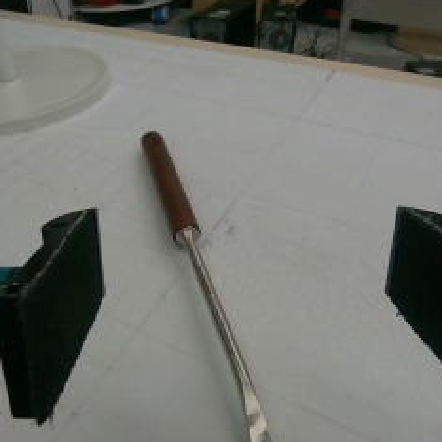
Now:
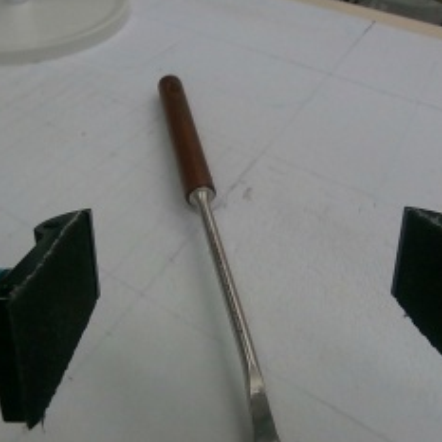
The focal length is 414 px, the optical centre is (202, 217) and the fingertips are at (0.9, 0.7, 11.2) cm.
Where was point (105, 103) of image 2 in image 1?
[93, 161]
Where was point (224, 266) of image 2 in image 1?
[213, 295]
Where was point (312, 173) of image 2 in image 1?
[288, 207]
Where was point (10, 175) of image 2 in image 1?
[8, 233]
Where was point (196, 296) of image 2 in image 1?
[189, 327]
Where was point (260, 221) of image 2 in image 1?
[244, 253]
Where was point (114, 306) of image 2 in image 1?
[113, 343]
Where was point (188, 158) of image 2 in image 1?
[173, 202]
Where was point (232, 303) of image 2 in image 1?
[222, 327]
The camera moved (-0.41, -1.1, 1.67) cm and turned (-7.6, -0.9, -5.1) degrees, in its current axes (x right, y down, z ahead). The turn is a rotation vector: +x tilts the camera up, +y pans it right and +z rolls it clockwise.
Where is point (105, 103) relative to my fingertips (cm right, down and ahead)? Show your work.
Match in image 1: (93, 161)
Lens distortion: small
With the camera's turn undone = (93, 161) rotated by (7.6, 0.9, 5.1) degrees = (105, 95)
Parallax in y = 95 − 103 = -8 px, too small to triangulate
Depth ≈ 30.1 cm
Right of the camera = (x − centre x) × depth ÷ focal length = (105 − 202) × 30.1 ÷ 414 = -7.1 cm
Down from the camera = (y − centre y) × depth ÷ focal length = (103 − 217) × 30.1 ÷ 414 = -8.3 cm
From the fingertips = (right, down, depth) − fingertips = (-7.1, -8.3, 30.1) − (0.9, 0.7, 11.2) = (-8.0, -9.0, 18.9) cm
If I closed now, would that point be between the fingertips? no
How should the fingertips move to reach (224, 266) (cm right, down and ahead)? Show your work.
Match in image 1: (213, 295)
Lens distortion: small
With the camera's turn undone = (213, 295) rotated by (7.6, 0.9, 5.1) degrees = (215, 240)
Parallax in y = 240 − 266 = -26 px
Pixels from centre = 240 − 217 = 23 px
Depth = (focal length × move down − pixels from centre × move ahead) ÷ parallax = (414 × (-1.1) − 23 × 1.67) ÷ (-26) = (-455.4 − 38.41) ÷ (-26) = -493.81 ÷ (-26) = 19.0 cm
Right of the camera = (x − centre x) × depth ÷ focal length = (224 − 202) × 19.0 ÷ 414 = 1.0 cm
Down from the camera = (y − centre y) × depth ÷ focal length = (266 − 217) × 19.0 ÷ 414 = 2.2 cm
From the fingertips = (right, down, depth) − fingertips = (1.0, 2.2, 19.0) − (0.9, 0.7, 11.2) = (0.1, 1.5, 7.8) cm
If I closed now, would that point be between the fingertips? no
